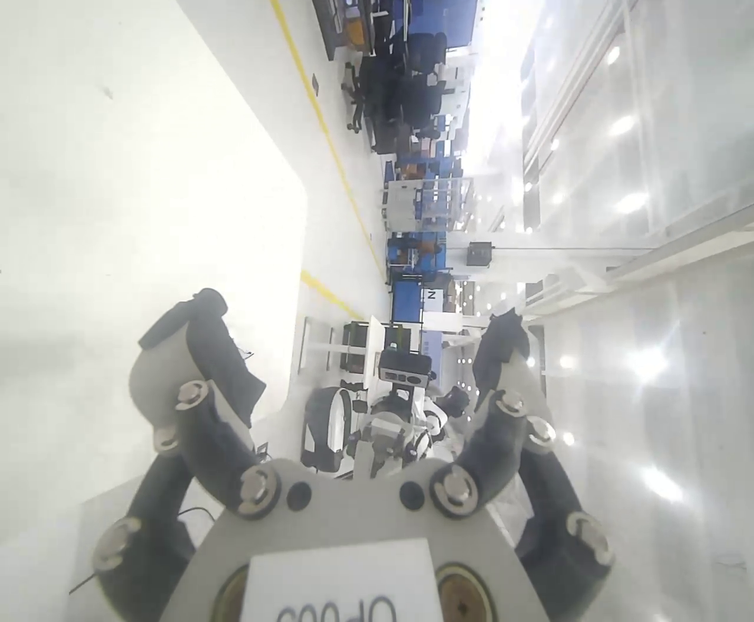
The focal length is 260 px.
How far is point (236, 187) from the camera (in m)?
0.46
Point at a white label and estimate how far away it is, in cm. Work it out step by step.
Position in the image: (380, 582)
Opposite edges: (247, 580), (435, 580)
Span in pixels = 435 − 247 = 188 px
Physical span ≈ 3.3 cm
Distance = focal length × physical span ÷ span in pixels = 260 × 3.3 ÷ 188 = 4.6 cm
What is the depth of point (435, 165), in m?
5.70
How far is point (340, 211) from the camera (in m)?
2.98
